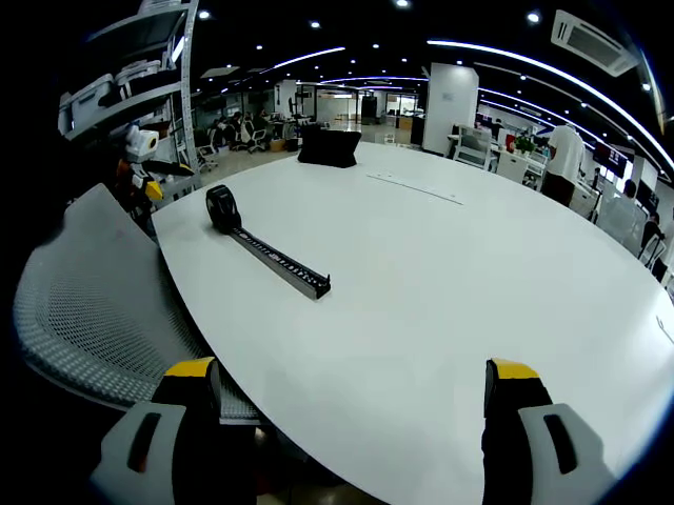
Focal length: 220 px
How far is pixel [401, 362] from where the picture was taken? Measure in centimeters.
Roughly 20.2 centimeters.
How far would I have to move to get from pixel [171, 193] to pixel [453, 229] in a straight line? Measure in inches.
Looks like 49.3 inches.
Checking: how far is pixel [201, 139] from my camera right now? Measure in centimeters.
That's 358.5 centimeters.
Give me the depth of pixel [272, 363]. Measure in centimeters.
About 19.8 centimeters from the camera.
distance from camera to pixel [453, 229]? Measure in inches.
16.1 inches.
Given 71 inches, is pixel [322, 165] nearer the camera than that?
Yes.
